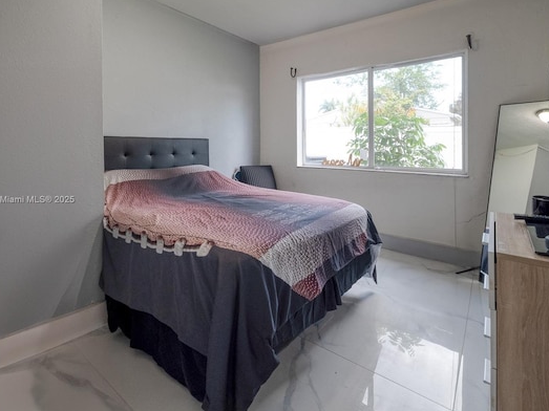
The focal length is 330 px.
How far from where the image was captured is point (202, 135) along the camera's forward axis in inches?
139

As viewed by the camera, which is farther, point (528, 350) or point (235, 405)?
point (235, 405)

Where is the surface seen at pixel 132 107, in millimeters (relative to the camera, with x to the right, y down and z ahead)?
(-1259, -873, 2886)

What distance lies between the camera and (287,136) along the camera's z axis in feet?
13.6

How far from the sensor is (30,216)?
5.51 ft

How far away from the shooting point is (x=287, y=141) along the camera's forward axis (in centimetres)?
414

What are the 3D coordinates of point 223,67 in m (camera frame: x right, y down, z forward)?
(-0.59, -1.59, 3.72)

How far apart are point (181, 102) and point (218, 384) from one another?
2.78 meters

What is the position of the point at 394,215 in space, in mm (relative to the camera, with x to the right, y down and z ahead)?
(1262, 104, 3434)

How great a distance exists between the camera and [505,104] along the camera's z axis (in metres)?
2.73

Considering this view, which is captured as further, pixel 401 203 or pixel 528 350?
pixel 401 203

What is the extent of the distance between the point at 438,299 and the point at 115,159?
9.00 feet

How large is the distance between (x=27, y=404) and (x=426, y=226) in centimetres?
321

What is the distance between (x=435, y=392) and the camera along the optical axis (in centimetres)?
147

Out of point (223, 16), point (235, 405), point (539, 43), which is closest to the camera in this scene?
point (235, 405)

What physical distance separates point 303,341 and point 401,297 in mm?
953

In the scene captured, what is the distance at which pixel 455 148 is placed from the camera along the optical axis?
3.09 metres

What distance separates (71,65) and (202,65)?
6.24ft

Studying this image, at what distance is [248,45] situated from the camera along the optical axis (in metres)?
4.05

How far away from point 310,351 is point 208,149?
8.12 ft

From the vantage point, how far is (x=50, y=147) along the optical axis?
172 cm

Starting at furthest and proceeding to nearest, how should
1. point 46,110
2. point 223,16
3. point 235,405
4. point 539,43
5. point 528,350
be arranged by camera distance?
point 223,16 → point 539,43 → point 46,110 → point 235,405 → point 528,350
